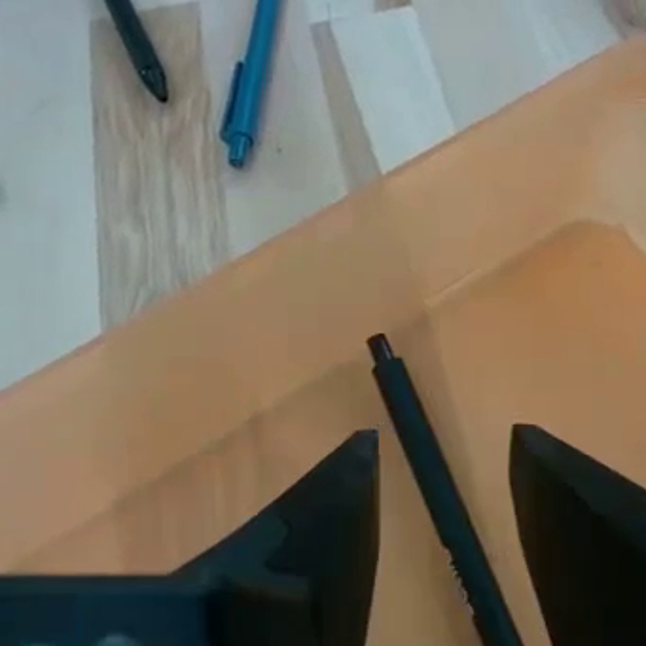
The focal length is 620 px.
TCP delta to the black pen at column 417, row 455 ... left 0.0 inches, down 1.4 inches, forward 2.4 inches
